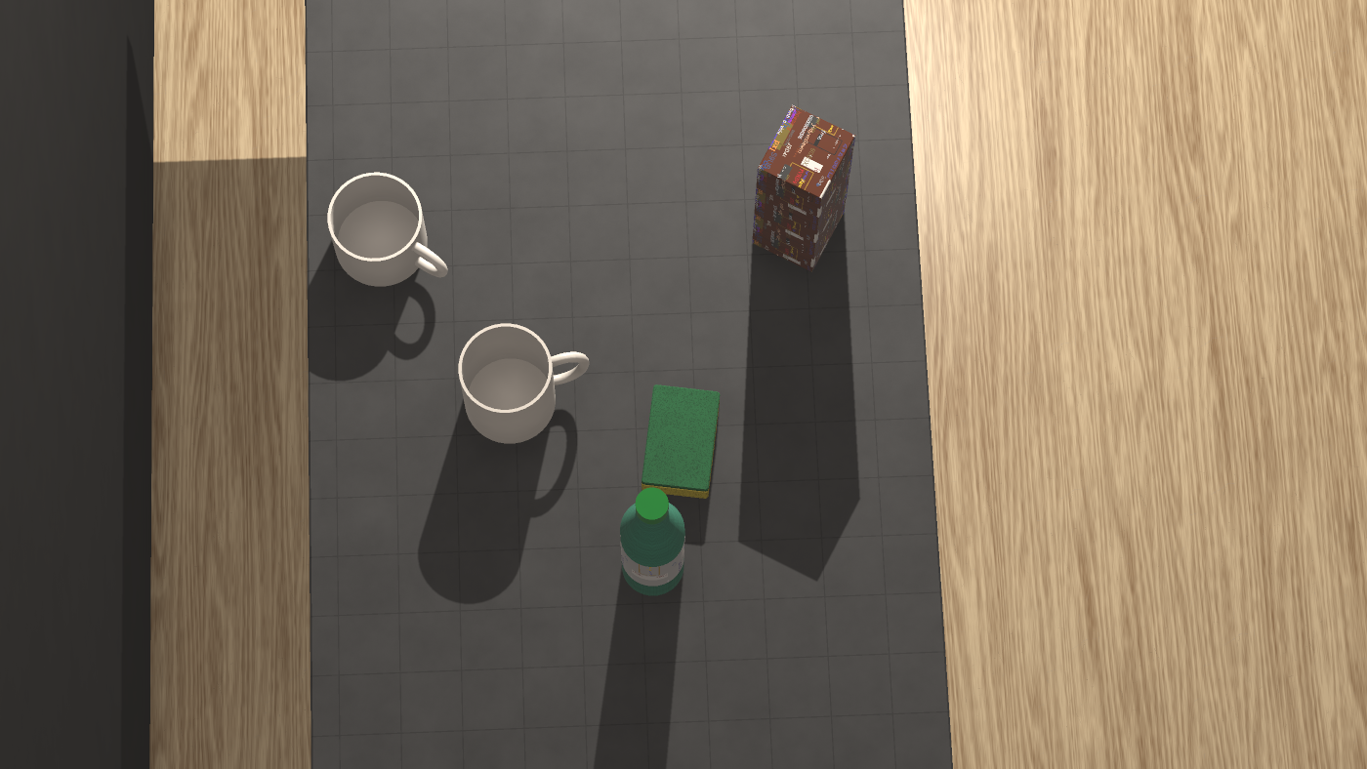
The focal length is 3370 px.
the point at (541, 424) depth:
3.27 m.
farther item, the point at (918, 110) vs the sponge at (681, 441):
The point at (918, 110).
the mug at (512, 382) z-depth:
3.30 m.
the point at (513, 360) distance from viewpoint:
3.30 m.
